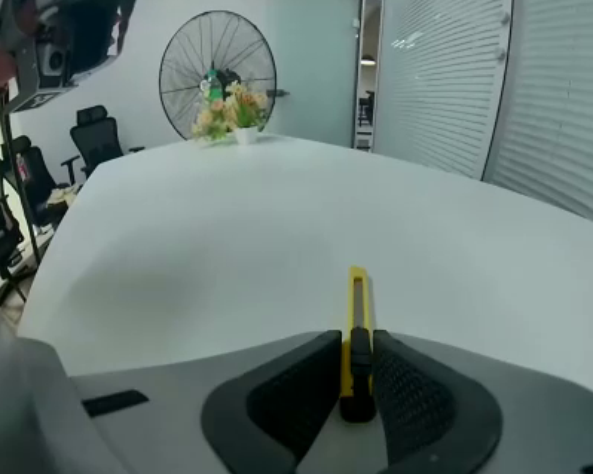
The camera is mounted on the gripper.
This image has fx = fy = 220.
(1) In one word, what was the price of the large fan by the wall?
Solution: Unknown
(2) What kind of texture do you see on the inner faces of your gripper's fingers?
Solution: They have a dark, fine grid-like texture.
(3) Give me the range from the camera to the black slider at (360, 343). [millimeters]
Solution: 102 mm.
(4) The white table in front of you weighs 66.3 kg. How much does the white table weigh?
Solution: 66.3 kg
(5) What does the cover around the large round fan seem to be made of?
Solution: Thin metal wire
